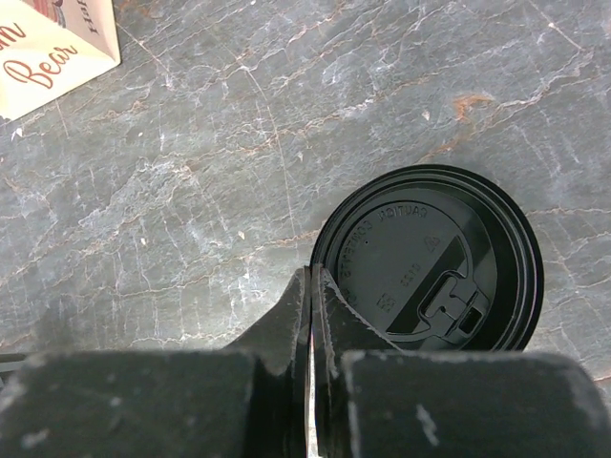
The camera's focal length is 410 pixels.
Only counting the approach direction, the black lid seen at (x=429, y=258) is forward of the fingertip plane by 0.021 m.
Measured against the claw, the bag seen at (x=9, y=47) lies left.
The left/right gap between the gripper fingers and the black lid seen at (x=429, y=258) measures 0.050 m right.
In the pointing direction, the distance still to close between the jaws and the bag seen at (x=9, y=47) is 0.175 m.
